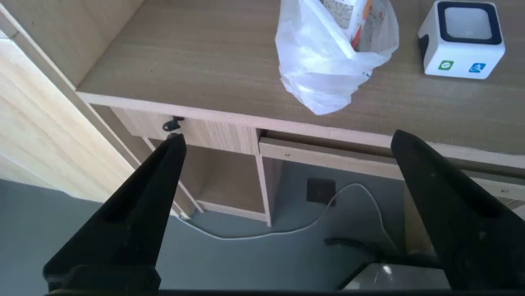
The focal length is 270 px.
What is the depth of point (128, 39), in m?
0.51
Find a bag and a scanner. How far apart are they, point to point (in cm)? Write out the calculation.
Bag: pixel (328, 57), depth ~ 31.9 cm
Scanner: pixel (463, 37), depth ~ 40.0 cm
Difference across the image ~ 23.3 cm
Depth difference = 40.0 - 31.9 = 8.1 cm
Distance = sqrt(difference across the image**2 + depth difference**2) = sqrt(23.3**2 + 8.1**2) = 24.7 cm
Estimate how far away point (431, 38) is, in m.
0.42
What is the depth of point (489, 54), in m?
0.40
